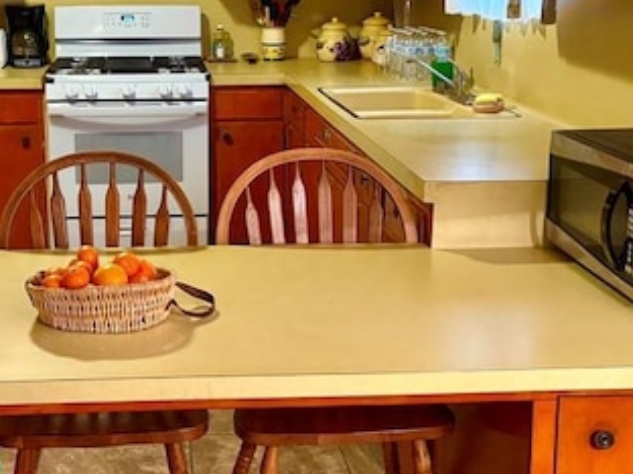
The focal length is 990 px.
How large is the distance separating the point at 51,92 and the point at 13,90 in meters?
0.20

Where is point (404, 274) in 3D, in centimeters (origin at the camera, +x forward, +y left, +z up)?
(199, -17, -7)

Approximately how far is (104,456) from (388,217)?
1.04 metres

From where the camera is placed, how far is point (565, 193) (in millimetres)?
2125

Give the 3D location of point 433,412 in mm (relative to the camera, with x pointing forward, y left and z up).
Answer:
(1942, -213, -325)

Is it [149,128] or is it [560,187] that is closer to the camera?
[560,187]

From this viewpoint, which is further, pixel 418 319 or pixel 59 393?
pixel 418 319

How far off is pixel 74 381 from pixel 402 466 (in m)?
1.31

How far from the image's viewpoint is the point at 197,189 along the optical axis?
4.38m

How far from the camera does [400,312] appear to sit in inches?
69.7

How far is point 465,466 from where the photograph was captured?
2112 mm

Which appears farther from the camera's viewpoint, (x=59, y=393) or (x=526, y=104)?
(x=526, y=104)

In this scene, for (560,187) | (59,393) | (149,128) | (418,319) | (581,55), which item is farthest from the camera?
(149,128)

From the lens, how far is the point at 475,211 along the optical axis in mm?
2215

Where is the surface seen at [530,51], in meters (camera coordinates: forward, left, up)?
(3.31, -0.69, 0.61)

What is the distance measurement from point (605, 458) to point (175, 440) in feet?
2.43

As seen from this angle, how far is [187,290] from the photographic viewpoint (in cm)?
177

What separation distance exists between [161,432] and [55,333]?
345mm

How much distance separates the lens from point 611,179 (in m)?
1.90

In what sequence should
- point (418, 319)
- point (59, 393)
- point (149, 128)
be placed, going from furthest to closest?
point (149, 128) > point (418, 319) > point (59, 393)

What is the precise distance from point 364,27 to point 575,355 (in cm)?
343

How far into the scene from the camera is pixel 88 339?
62.8 inches

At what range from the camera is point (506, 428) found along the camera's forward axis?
1.79 metres
